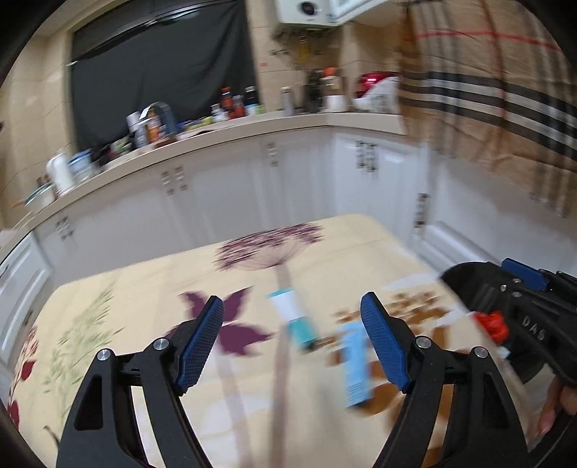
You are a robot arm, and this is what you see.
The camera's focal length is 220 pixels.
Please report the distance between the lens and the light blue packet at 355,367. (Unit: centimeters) approximately 15 centimeters
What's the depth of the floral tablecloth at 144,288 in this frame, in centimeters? approximately 29 centimeters
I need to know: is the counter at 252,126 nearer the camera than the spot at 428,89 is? no
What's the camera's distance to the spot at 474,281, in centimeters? approximately 33 centimeters
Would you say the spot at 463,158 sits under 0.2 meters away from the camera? no
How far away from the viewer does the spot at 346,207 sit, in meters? approximately 1.12 meters
